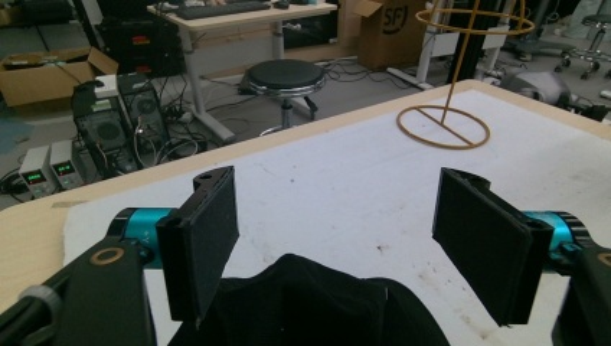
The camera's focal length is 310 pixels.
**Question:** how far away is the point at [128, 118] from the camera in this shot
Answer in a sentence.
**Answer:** Relative to the camera, the point at [128, 118] sits at a depth of 143 cm.

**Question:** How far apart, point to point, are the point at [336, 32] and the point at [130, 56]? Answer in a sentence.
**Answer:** A string stretched from the point at [336, 32] to the point at [130, 56] would measure 166 cm.

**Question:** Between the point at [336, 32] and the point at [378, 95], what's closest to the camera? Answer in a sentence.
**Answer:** Depth-wise, of the point at [336, 32] and the point at [378, 95], the nearer is the point at [378, 95].

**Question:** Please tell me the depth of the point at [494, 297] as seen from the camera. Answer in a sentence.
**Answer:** In camera coordinates, the point at [494, 297] has a depth of 7 cm.

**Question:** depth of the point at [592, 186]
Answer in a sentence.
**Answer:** The photo places the point at [592, 186] at a depth of 43 cm.

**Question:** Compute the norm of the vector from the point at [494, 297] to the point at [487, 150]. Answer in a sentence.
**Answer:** In the real scene, the point at [494, 297] and the point at [487, 150] are separated by 50 cm, point to point.

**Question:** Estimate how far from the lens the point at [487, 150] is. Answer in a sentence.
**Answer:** The point at [487, 150] appears at a camera distance of 50 cm.

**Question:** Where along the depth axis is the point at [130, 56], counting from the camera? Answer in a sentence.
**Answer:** By my estimate, the point at [130, 56] is 226 cm from the camera.

